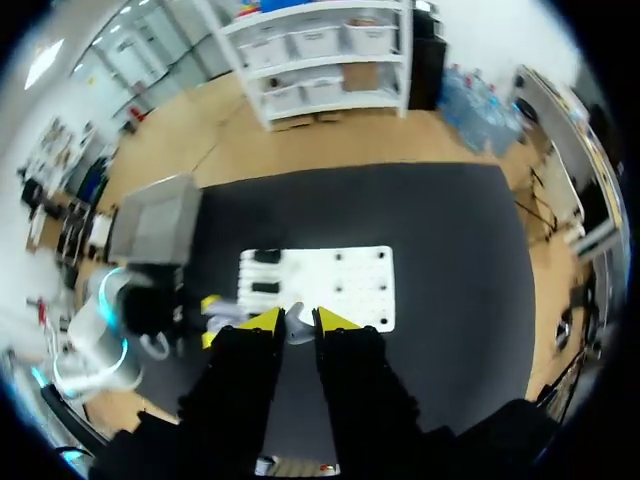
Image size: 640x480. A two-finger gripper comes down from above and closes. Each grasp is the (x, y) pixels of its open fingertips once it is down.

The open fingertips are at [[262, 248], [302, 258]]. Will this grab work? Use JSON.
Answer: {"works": false, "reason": "slips"}

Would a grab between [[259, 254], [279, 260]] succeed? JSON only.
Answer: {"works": false, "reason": "too_narrow"}

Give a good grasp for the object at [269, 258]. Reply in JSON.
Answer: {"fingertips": [[268, 269], [270, 247]]}

